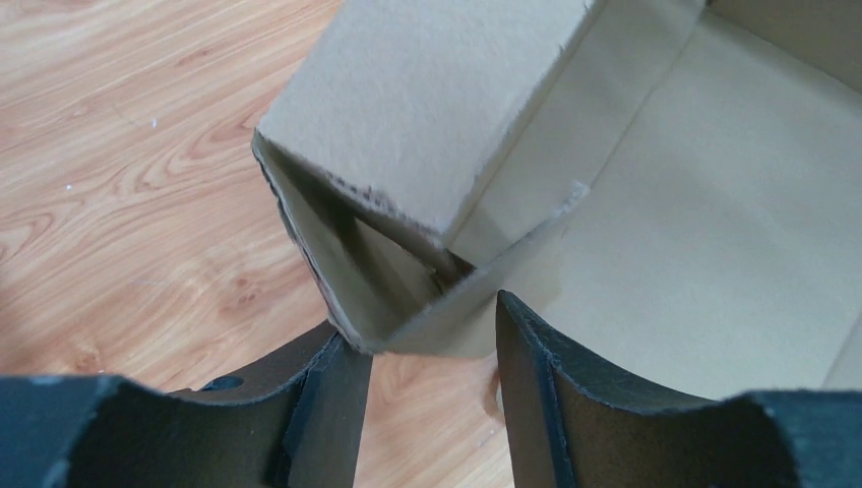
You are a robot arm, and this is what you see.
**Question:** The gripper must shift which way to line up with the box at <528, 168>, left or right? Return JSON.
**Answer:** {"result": "right"}

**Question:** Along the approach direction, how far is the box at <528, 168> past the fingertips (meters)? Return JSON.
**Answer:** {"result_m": 0.154}

